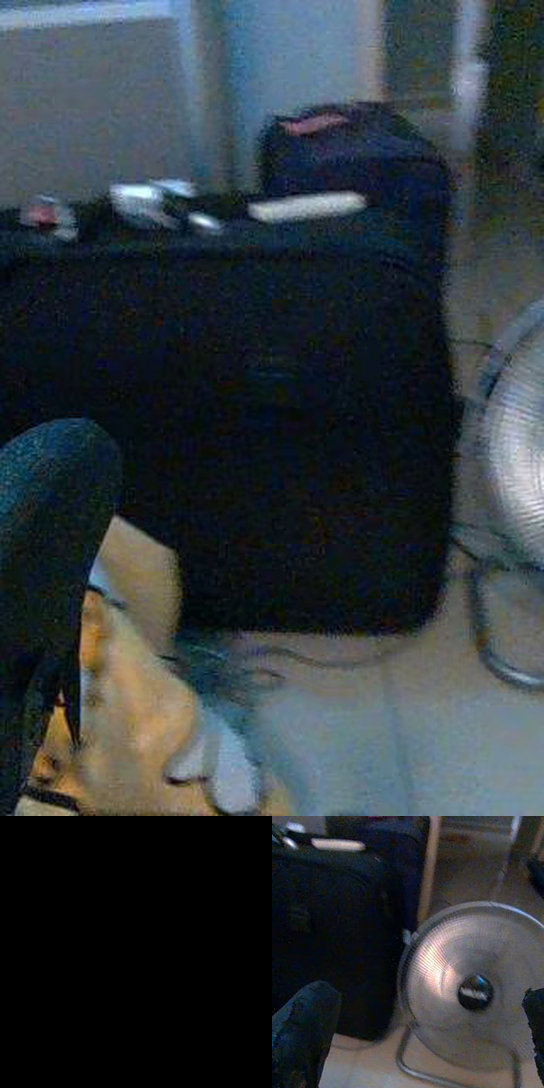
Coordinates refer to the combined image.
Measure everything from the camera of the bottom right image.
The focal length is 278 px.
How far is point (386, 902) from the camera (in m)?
0.696
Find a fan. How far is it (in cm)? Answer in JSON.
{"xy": [478, 991], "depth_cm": 69.2}
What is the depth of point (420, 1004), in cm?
77.5
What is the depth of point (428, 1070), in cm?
89.2
